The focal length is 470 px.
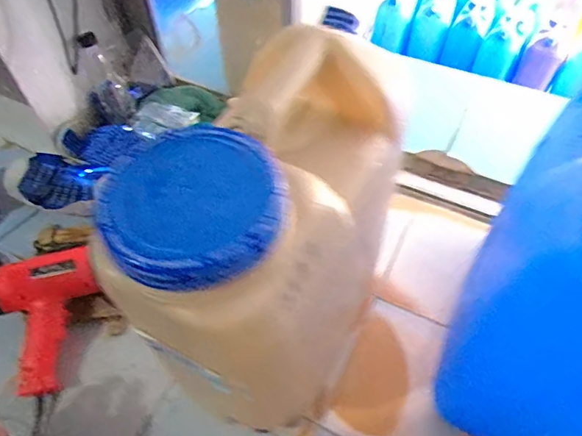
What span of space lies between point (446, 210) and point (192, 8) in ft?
2.081

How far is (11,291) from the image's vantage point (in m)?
0.646

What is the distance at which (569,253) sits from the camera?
337 millimetres

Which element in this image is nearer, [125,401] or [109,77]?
[125,401]

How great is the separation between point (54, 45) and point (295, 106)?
61.7cm

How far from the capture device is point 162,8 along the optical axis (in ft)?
2.907

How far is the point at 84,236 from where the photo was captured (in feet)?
2.532

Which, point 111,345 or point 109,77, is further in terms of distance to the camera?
point 109,77

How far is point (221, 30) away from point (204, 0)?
7.9 centimetres

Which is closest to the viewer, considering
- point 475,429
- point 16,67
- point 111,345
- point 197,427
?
point 475,429

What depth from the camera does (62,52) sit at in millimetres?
837

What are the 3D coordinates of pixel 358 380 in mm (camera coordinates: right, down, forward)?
(93, 223, 650)

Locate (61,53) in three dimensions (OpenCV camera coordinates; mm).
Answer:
(-425, -306, 839)

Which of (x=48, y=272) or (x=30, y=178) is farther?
(x=30, y=178)

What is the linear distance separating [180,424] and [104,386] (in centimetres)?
12.6

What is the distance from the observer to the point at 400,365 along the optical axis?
2.118 feet

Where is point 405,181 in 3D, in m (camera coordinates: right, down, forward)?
(0.215, -0.068, 0.881)

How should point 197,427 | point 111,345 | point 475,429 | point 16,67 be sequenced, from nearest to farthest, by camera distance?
point 475,429, point 197,427, point 111,345, point 16,67

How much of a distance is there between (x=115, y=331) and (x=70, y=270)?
11.5 centimetres

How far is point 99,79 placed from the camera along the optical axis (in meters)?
0.905

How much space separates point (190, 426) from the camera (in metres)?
0.628

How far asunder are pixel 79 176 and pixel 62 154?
3.09 inches

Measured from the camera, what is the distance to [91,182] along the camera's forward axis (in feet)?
2.804
